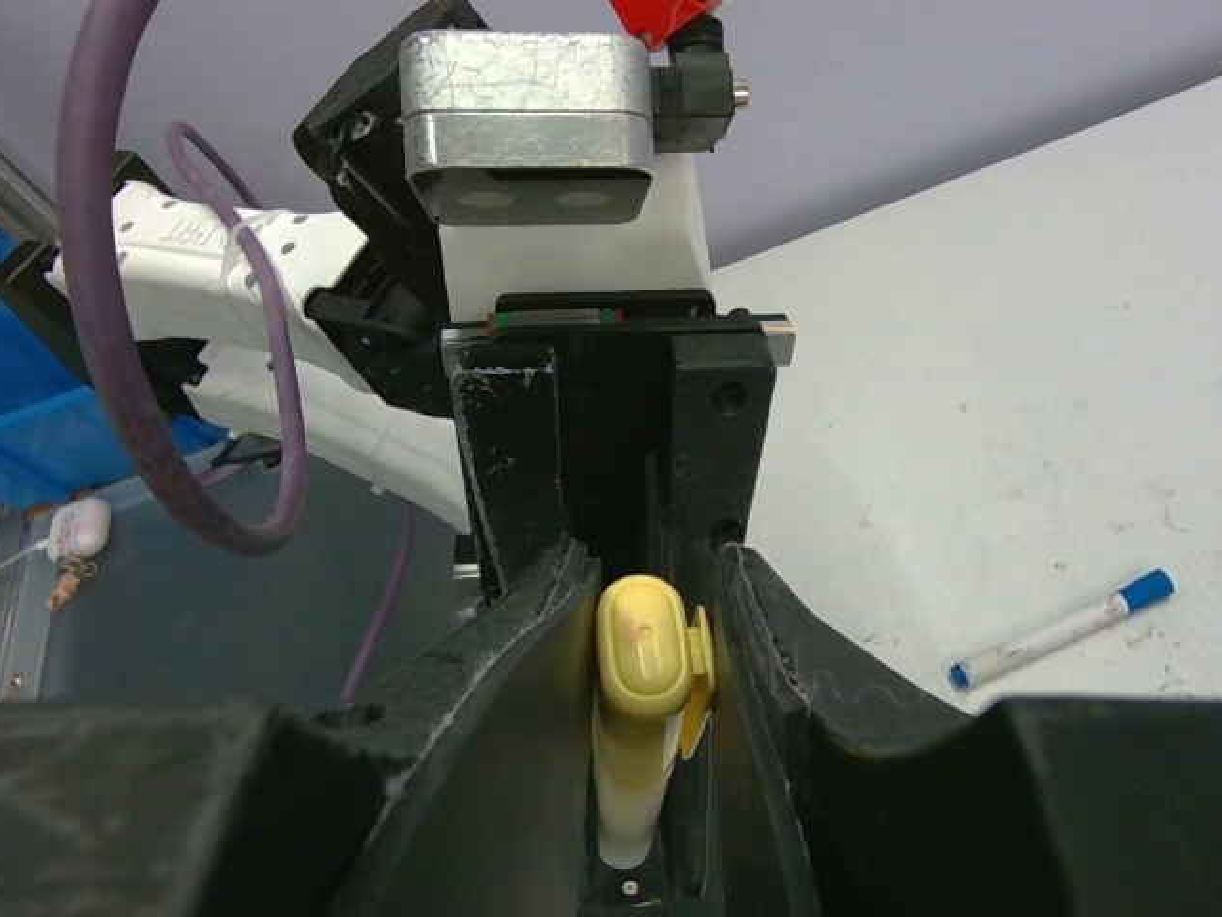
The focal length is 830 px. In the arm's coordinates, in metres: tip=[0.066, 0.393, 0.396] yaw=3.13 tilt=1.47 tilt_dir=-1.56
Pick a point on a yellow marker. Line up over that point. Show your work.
Yellow marker: pixel (655, 658)
Where the gripper would land: (824, 871)
Gap right in the picture ~ 0.005 m, after correcting for the viewing angle (in raw pixels, the point is left of the landing spot)
Gap up in the picture ~ -0.025 m, after correcting for the viewing angle (in raw pixels, the point is above the landing spot)
Picture right, in the arm's axes = (cos(yaw), sin(yaw)) = (cos(3.13), sin(3.13)) = (-1.000, 0.012)
Picture up, in the arm's axes = (-sin(yaw), cos(yaw)) = (-0.012, -1.000)
Move = gap right * picture right + gap up * picture up = 0.005 * (-1.000, 0.012) + (-0.025) * (-0.012, -1.000) = (-0.005, 0.025) m
Goal = tip + move = (0.066, 0.393) + (-0.005, 0.025) = (0.061, 0.418) m
Length of the move = sqrt((-0.005)**2 + 0.025**2) = 0.025 m
Lined up before moving (within 0.02 m)? 0.025 >= 0.02, so no
